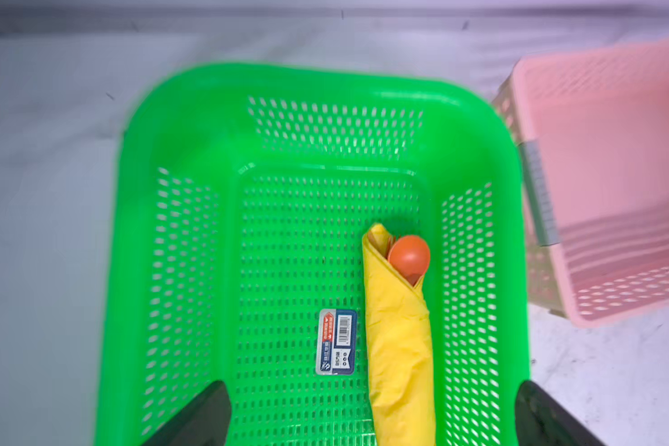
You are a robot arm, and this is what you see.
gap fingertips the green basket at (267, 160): 24.0 centimeters.
